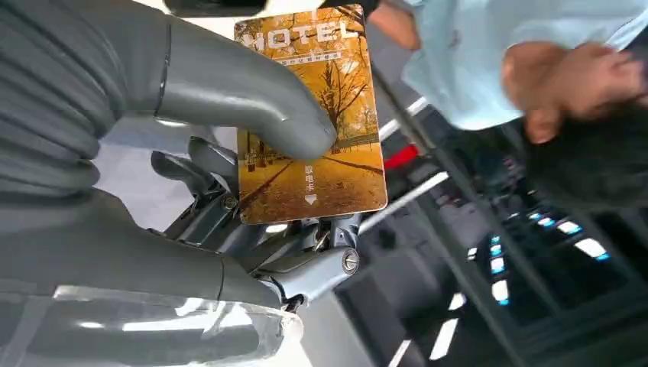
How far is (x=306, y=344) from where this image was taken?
2625mm

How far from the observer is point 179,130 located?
5.905 feet

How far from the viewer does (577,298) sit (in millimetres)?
2790

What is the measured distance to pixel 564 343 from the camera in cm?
275.5

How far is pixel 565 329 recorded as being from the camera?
2776 mm

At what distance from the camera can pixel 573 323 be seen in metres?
2.756

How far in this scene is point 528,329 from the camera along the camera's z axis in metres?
2.934

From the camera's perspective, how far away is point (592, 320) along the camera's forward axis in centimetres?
268.6
